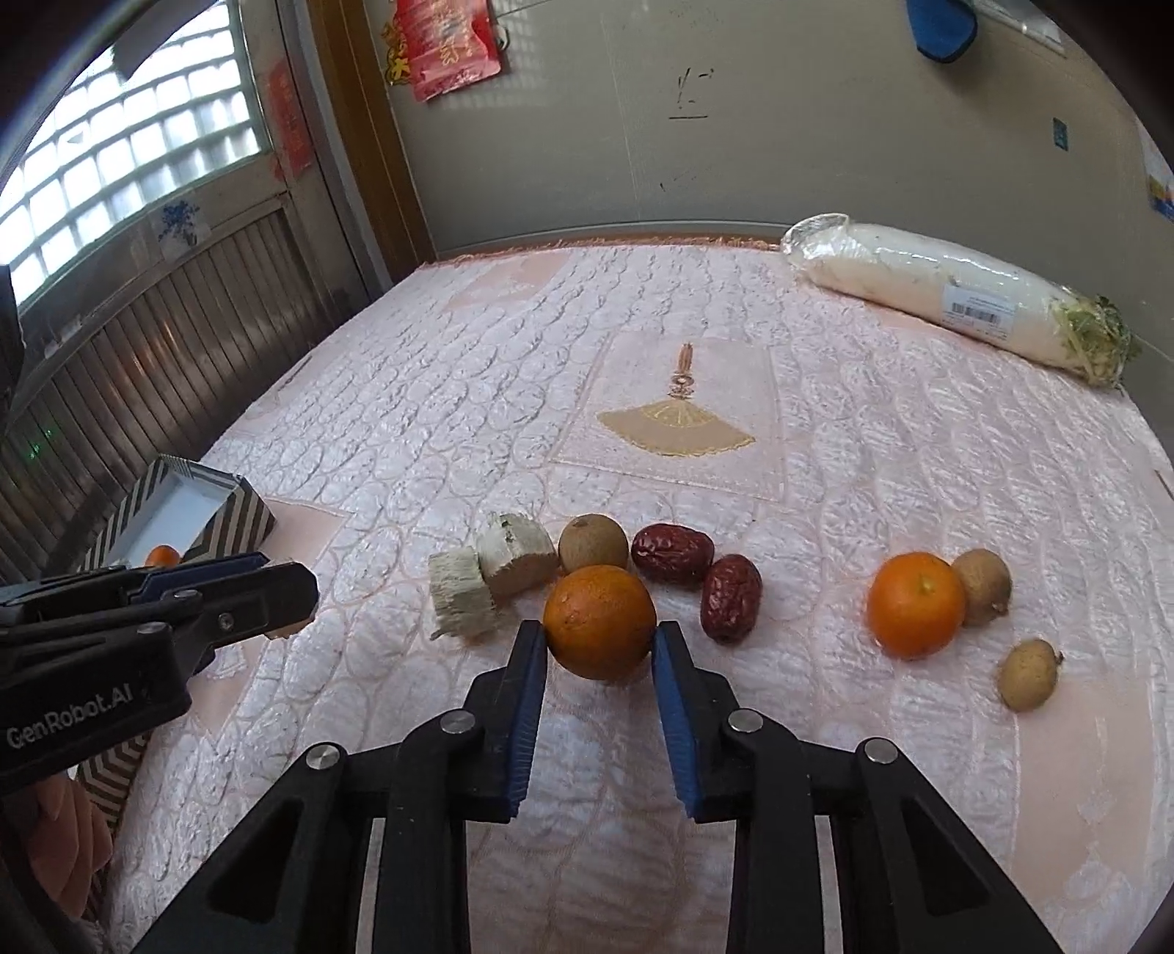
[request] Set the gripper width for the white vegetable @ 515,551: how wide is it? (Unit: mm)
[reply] 25
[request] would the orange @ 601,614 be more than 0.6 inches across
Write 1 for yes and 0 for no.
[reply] 1
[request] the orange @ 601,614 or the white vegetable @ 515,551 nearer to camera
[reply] orange
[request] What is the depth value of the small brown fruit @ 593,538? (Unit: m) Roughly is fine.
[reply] 0.15
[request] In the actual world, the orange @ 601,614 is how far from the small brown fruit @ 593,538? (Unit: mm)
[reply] 40
